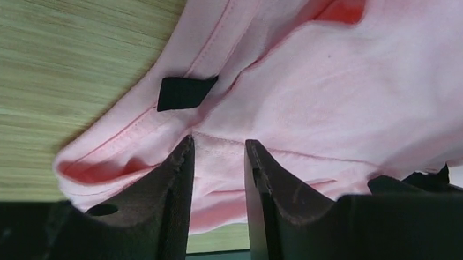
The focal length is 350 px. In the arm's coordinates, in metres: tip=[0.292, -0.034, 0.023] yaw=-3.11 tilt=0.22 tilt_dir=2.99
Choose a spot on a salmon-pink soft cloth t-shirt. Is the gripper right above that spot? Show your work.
Salmon-pink soft cloth t-shirt: pixel (347, 14)
Going straight down, the gripper lands at: (219, 133)
Offset right in the image ≈ 0.040 m
Offset up in the image ≈ 0.063 m
Image right, in the arm's axes = (cos(yaw), sin(yaw)) = (cos(-3.11), sin(-3.11)) = (-1.000, -0.032)
Image up, in the arm's axes = (-sin(yaw), cos(yaw)) = (0.032, -1.000)
Move = offset right · image right + offset up · image up = 0.040 · (-1.000, -0.032) + 0.063 · (0.032, -1.000) = (-0.038, -0.064) m
Goal = tip + move = (0.292, -0.034) + (-0.038, -0.064) = (0.254, -0.098) m
Distance to move = √((-0.038)² + (-0.064)²) = 0.074 m
Lined up (within 0.02 m)? 0.074 ≥ 0.02, so no
